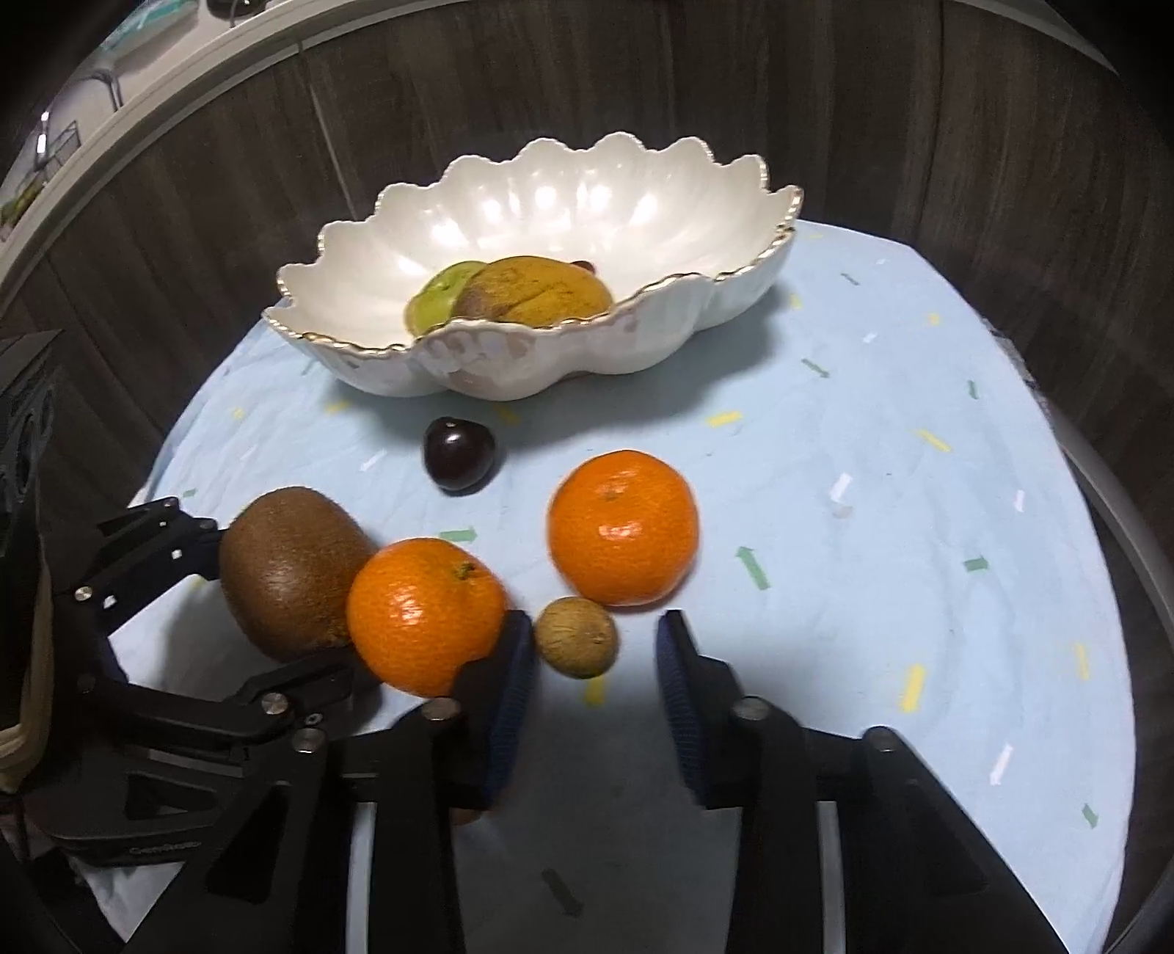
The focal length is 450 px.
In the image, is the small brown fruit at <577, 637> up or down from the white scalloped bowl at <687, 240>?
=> Down.
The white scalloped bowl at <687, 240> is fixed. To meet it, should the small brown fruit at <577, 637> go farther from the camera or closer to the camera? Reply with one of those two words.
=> Farther.
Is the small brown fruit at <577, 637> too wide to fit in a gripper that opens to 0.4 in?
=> Yes.
